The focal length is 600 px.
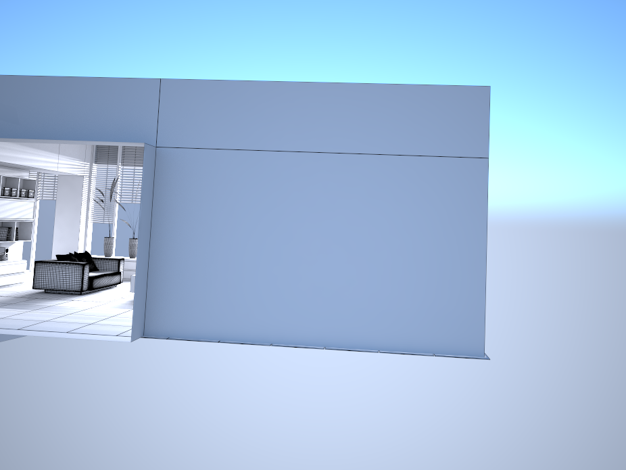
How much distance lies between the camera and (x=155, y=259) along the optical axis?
280 inches

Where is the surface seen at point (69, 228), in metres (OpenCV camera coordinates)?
(-5.41, -0.14, 13.43)

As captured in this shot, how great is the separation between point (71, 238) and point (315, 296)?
8474 millimetres

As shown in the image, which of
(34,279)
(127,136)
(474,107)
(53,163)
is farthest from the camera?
(53,163)

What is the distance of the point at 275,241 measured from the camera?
696cm

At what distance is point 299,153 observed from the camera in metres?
6.91

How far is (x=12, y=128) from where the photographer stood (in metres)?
7.28

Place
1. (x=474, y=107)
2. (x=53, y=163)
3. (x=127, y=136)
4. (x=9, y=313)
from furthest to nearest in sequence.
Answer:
1. (x=53, y=163)
2. (x=9, y=313)
3. (x=127, y=136)
4. (x=474, y=107)

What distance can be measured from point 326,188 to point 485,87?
2.16 metres

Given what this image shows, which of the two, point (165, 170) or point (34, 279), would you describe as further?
point (34, 279)

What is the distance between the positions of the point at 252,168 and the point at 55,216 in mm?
8225

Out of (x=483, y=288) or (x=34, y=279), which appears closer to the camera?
(x=483, y=288)

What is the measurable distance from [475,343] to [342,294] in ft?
5.15

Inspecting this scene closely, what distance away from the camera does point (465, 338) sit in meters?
6.75

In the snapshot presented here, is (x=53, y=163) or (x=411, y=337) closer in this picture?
(x=411, y=337)

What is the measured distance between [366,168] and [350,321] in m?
1.76

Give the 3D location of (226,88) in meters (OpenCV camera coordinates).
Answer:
(-1.03, -1.74, 6.99)

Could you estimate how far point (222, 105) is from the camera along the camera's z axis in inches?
276

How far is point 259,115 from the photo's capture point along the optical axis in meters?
6.96

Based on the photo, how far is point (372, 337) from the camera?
6861 mm

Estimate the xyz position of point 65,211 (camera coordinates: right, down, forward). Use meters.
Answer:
(-5.52, -0.53, 13.44)

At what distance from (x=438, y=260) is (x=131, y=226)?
819 inches

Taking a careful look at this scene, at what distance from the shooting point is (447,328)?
6.77 metres
